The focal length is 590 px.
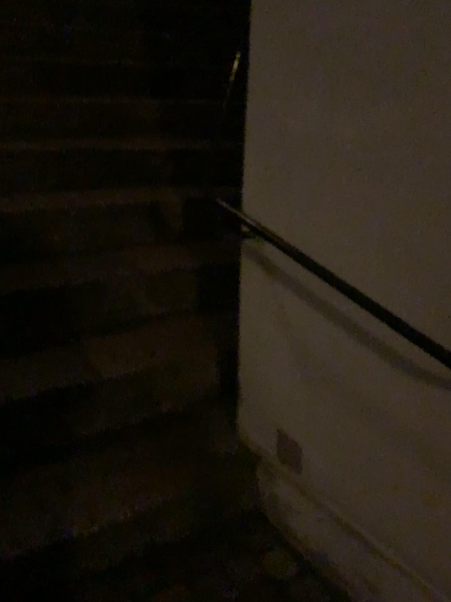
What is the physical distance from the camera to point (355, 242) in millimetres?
1250

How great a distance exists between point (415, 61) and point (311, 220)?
0.42m

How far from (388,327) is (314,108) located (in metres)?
0.51

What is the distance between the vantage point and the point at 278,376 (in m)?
1.55

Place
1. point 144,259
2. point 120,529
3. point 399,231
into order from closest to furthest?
point 399,231, point 120,529, point 144,259

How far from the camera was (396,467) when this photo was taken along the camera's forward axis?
1.27 m

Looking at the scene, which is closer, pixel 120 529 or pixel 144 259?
pixel 120 529

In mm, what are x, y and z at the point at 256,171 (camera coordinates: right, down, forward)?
(79, -325, 1471)

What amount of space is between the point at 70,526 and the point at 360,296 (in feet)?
2.96

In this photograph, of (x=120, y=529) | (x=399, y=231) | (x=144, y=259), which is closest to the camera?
(x=399, y=231)

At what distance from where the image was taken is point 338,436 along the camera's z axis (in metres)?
1.40

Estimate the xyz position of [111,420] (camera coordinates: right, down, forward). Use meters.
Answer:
(-0.34, 0.36, 1.81)

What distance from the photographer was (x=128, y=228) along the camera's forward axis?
2.31m

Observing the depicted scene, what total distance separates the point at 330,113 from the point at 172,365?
0.97 m

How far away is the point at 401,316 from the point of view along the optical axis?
1177mm

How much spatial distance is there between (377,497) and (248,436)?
1.57 ft

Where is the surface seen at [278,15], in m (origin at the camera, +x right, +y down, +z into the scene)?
(0.12, -0.64, 1.29)

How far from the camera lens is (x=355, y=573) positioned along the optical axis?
1421mm

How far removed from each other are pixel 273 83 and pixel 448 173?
1.71ft

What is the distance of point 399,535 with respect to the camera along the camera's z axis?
129cm

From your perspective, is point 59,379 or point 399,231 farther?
point 59,379

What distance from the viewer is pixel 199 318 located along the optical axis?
2151 mm
